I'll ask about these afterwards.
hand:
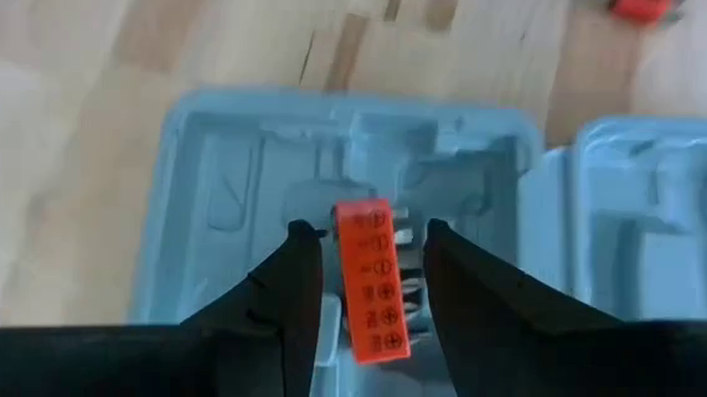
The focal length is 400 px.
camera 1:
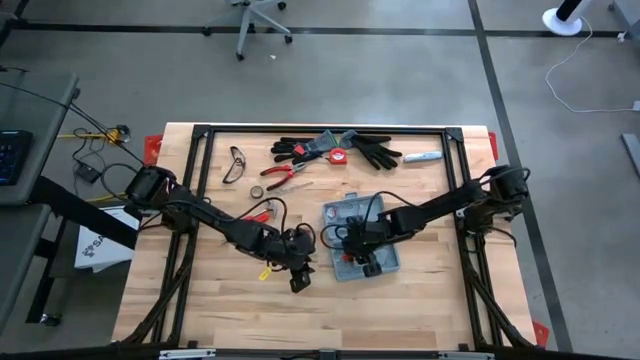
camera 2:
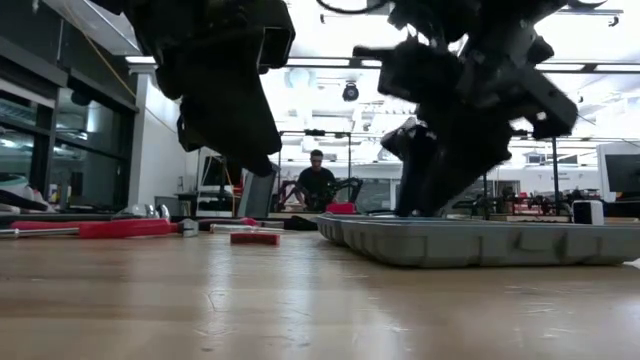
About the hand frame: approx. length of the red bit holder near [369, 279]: 48mm
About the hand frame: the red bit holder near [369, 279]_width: 17mm
